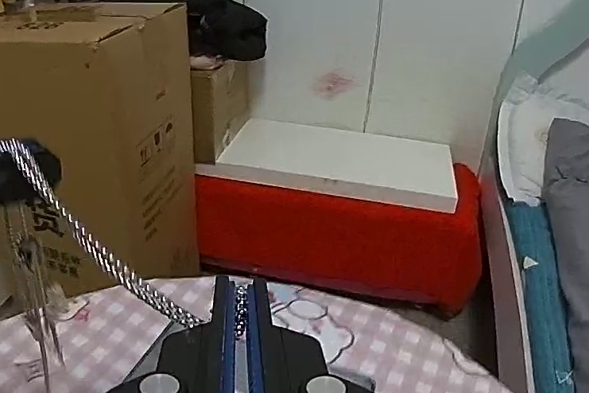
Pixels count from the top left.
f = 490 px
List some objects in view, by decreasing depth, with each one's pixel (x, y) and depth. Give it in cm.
1. white flat box: [372, 167]; 125.6 cm
2. small cardboard box: [220, 99]; 124.0 cm
3. red storage bench: [350, 245]; 121.0 cm

